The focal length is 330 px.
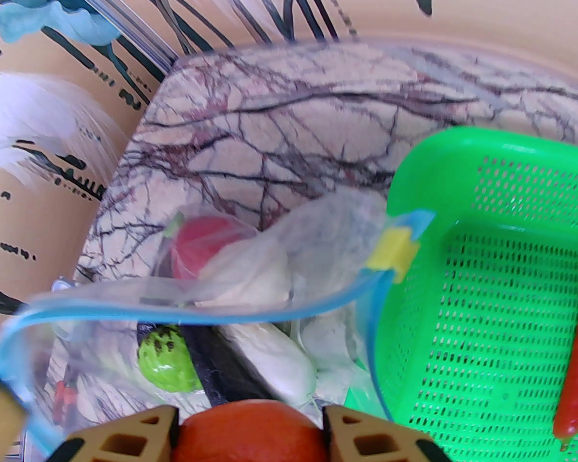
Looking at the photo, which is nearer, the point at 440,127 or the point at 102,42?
the point at 440,127

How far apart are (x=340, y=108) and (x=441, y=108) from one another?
4.77 inches

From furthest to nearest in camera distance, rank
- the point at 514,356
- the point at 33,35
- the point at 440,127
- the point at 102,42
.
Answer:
the point at 102,42, the point at 33,35, the point at 440,127, the point at 514,356

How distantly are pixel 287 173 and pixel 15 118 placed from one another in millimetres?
455

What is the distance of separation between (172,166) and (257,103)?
0.497 feet

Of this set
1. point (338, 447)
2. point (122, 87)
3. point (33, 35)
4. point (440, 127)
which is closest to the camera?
point (338, 447)

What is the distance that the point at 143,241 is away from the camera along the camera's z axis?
415 millimetres

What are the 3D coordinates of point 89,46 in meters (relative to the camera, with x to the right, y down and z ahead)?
(-0.357, -0.349, 0.440)

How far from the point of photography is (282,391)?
21.3 centimetres

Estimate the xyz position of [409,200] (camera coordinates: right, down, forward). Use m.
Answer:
(0.081, -0.020, 0.207)

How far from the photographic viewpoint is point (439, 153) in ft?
0.67

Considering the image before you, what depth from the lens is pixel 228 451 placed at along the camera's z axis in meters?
0.07

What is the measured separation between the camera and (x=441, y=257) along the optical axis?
0.872ft

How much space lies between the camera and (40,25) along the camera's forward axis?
332 millimetres

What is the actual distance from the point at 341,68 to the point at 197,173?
239mm

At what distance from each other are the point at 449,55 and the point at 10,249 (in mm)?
732

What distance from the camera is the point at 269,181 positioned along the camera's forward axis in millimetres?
367

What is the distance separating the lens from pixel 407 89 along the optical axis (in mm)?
338

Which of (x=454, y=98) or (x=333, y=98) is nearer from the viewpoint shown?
(x=454, y=98)

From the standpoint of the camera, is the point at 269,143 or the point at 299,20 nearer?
the point at 269,143

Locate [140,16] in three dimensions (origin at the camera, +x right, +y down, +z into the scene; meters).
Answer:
(-0.272, -0.422, 0.473)

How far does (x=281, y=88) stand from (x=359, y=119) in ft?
0.42

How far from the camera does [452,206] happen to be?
0.25 metres
